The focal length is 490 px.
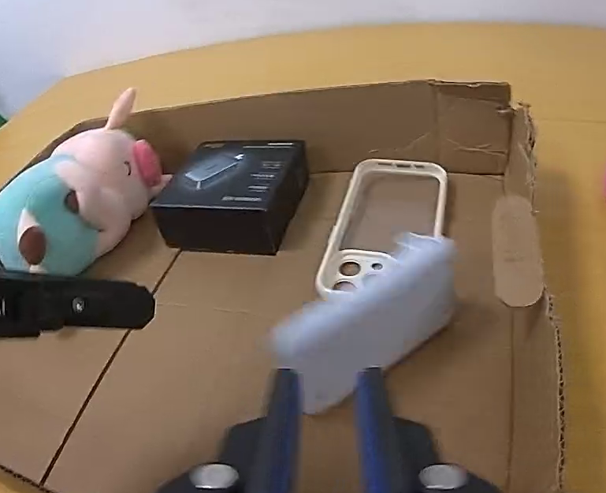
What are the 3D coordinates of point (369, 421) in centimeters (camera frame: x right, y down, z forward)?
(1.4, 3.7, 9.7)

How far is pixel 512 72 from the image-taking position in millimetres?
531

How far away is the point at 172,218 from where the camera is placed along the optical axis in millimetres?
343

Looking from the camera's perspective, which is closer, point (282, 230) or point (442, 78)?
point (282, 230)

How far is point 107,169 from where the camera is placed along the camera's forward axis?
369 millimetres

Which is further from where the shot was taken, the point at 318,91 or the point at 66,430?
the point at 318,91

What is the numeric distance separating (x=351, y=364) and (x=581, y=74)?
1.647 ft

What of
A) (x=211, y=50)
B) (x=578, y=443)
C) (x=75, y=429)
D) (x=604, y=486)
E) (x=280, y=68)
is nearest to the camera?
(x=604, y=486)

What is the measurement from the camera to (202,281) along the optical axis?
33.1cm

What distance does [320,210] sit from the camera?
363 millimetres

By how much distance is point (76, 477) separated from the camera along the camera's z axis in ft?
0.746

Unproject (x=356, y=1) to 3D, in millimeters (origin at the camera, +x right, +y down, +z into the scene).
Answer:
(87, -419, 752)

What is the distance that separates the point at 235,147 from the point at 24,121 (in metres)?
0.661

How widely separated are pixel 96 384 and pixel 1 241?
5.33 inches

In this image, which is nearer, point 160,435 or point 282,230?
point 160,435

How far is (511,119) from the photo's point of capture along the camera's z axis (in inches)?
12.54

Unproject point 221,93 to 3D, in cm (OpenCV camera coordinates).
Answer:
(-11.3, -20.9, 63.4)

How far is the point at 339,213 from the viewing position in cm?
35.5

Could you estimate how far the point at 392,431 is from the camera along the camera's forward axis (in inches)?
3.65

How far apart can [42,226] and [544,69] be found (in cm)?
57.7

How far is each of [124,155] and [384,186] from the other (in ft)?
0.705

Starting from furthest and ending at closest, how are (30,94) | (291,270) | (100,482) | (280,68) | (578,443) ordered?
(30,94)
(280,68)
(291,270)
(100,482)
(578,443)

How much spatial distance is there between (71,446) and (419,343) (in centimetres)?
21.0
